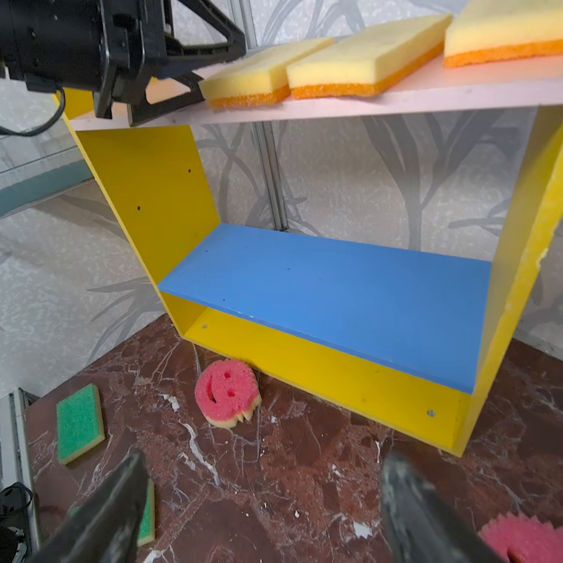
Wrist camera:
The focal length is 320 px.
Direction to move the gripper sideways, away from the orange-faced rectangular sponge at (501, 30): left.
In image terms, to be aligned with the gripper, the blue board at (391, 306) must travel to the left.
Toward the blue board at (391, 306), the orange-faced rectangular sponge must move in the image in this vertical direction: down.
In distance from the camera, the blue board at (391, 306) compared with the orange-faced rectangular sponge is farther.
